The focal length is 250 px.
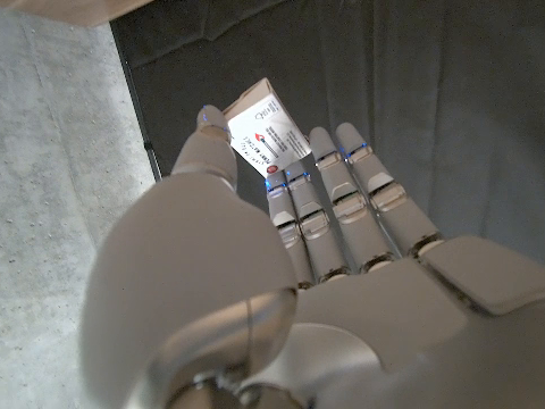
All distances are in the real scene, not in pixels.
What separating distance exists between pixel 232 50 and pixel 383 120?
37.6 centimetres

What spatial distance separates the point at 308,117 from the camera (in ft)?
1.758

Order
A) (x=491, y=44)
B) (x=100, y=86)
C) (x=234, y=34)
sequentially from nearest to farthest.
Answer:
(x=491, y=44)
(x=234, y=34)
(x=100, y=86)

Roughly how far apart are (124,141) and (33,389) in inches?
28.13

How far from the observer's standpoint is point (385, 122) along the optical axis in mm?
447

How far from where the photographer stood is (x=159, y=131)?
0.864m

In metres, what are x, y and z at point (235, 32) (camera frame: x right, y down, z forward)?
(-0.077, -0.347, 0.579)

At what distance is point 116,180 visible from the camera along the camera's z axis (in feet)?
3.035

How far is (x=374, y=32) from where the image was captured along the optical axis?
41.9 cm

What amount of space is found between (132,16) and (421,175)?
0.851 m

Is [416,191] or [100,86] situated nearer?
[416,191]

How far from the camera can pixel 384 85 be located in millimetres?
432

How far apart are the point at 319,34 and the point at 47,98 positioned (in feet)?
2.531

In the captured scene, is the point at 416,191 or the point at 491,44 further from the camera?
the point at 416,191

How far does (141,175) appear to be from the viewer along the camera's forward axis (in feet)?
3.212

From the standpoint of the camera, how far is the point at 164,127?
844mm

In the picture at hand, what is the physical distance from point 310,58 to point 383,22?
141mm

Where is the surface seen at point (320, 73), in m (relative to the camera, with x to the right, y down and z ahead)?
(0.097, -0.236, 0.493)

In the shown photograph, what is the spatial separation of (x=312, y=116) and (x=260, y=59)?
16.5 centimetres

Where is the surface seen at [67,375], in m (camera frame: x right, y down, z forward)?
(-0.626, 0.488, 0.853)

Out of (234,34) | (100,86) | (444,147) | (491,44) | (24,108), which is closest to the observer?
(491,44)

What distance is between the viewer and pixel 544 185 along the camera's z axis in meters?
0.338

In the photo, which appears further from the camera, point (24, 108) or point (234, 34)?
point (24, 108)
